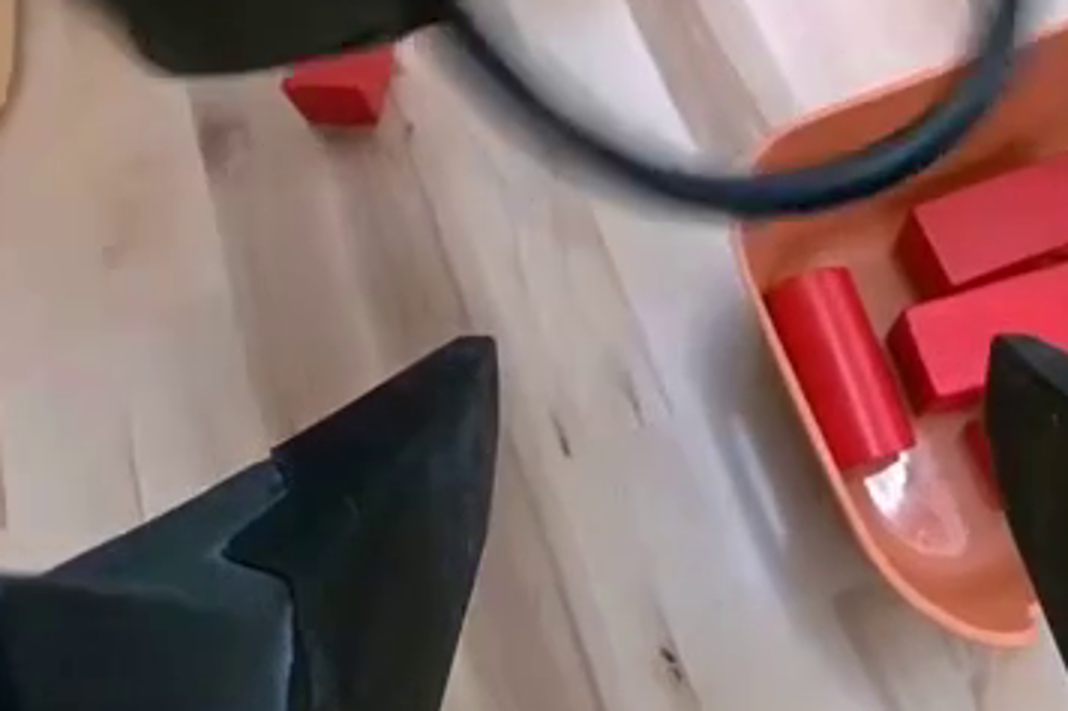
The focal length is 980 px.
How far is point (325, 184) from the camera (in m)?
0.364
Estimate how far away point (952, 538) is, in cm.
30.3
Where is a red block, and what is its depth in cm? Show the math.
Pixel: (1021, 223)
Edge pixels: (988, 182), (1019, 270)
Size in pixels = √((1019 - 988)² + (270 - 182)²) = 93 px
Actual size ≈ 3.0 cm
Depth = focal length × actual size / size in pixels = 980 × 3.0 / 93 = 31.6 cm
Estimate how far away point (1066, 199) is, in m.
0.313
